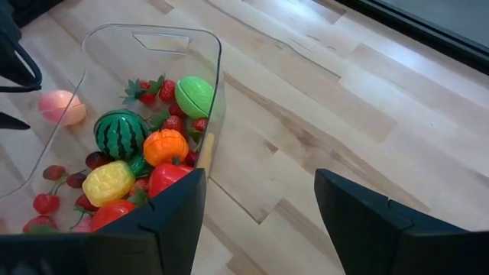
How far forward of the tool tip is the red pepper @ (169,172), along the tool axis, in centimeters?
Looks like 14.0cm.
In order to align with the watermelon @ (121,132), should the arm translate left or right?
Going by the photo, left.
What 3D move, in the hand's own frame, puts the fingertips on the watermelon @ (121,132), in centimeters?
The gripper should go 15.4cm to the left, 4.3cm down and 17.7cm forward.
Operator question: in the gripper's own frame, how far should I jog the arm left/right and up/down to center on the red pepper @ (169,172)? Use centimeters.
The alignment correction needed for the red pepper @ (169,172) in gripper coordinates is 9.1cm to the left and 7.5cm down.
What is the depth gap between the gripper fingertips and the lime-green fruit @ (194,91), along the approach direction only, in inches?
Roughly 8.8in.
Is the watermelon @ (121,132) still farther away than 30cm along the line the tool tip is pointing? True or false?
false
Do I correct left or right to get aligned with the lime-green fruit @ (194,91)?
Left, that's it.
